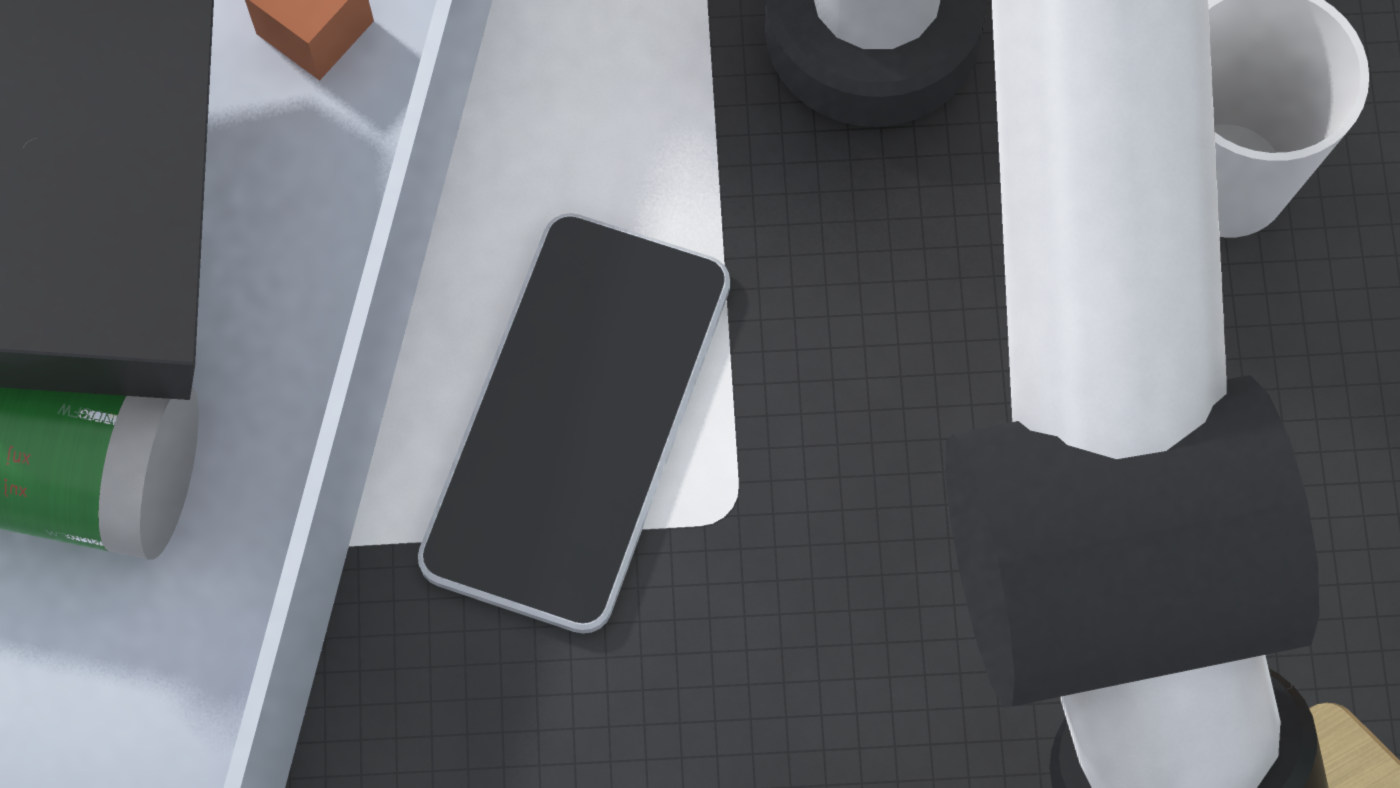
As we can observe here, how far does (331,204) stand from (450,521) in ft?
0.45

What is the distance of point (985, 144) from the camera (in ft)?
3.64

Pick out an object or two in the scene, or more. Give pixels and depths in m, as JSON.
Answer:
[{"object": "phone", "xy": [575, 423], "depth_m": 1.065}]

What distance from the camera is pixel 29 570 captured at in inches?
41.49

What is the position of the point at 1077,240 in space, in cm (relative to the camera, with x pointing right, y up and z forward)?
(8.3, 3.4, 63.7)

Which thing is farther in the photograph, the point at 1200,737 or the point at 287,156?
the point at 287,156

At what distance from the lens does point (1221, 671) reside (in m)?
0.66

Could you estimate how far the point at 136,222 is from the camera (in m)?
1.00

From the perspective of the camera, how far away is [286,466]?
106.6 cm

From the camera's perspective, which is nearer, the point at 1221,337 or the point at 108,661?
the point at 1221,337

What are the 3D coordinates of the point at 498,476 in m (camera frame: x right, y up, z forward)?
(-0.074, -0.030, 1.059)

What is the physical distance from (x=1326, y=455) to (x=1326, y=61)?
0.14 m

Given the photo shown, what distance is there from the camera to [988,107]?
1116mm

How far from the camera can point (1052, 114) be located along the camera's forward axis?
2.094 feet

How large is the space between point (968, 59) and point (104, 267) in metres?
0.33

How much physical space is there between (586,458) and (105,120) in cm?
21.1

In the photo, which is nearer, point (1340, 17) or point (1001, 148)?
point (1001, 148)

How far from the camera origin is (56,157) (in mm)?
1008
